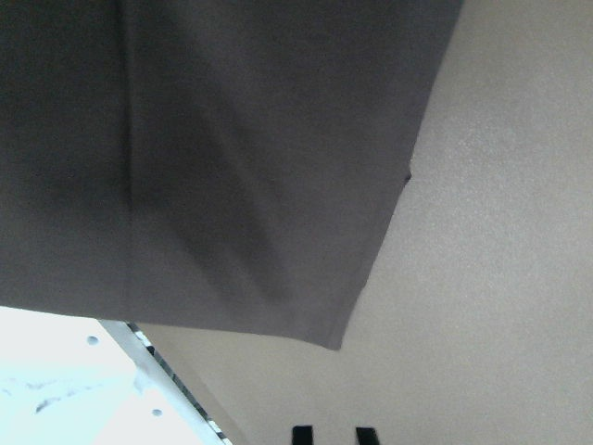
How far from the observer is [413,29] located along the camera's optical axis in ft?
0.617

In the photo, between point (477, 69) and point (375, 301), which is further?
point (375, 301)

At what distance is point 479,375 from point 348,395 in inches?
3.41

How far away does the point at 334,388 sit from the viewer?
0.973 ft

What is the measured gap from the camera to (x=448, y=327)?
9.65 inches

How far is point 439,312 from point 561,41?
144 mm

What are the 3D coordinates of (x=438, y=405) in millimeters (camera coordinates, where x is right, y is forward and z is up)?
(91, 276, -119)

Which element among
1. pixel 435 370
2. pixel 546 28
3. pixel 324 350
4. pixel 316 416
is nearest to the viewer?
pixel 546 28

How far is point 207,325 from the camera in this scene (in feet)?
0.942

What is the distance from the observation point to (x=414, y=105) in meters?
0.205

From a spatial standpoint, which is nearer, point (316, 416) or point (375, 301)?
point (375, 301)

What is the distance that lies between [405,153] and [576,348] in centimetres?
15.8

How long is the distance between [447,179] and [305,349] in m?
0.149

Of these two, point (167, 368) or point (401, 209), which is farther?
point (167, 368)

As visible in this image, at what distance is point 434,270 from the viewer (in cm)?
22.8

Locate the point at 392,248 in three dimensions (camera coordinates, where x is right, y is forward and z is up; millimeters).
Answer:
(51, 229, -15)

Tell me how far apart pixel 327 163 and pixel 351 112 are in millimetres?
29

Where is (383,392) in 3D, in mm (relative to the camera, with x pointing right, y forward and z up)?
(56, 282, -113)

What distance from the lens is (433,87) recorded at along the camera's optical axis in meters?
0.191

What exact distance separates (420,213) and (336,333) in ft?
0.349

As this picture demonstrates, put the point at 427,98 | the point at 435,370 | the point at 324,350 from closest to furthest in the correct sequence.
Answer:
the point at 427,98 < the point at 435,370 < the point at 324,350

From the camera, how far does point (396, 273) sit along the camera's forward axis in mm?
236

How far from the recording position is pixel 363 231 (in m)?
0.243
